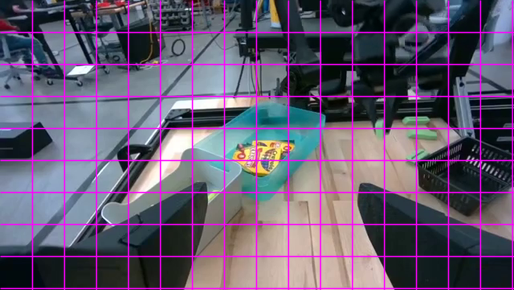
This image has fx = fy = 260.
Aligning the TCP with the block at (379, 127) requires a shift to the right.
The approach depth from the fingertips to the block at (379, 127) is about 0.278 m.
